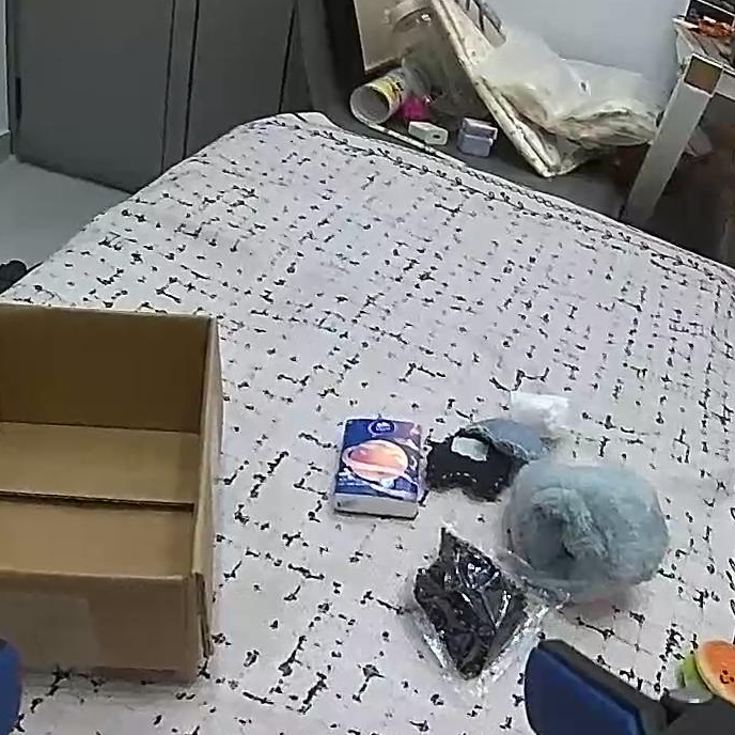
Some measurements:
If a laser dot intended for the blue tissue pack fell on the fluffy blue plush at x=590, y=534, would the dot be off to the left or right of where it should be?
Right.
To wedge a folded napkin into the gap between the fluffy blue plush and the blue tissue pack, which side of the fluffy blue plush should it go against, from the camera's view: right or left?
Left.
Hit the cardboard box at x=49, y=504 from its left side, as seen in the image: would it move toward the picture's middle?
Yes.
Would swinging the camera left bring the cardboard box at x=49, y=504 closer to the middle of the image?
Yes.
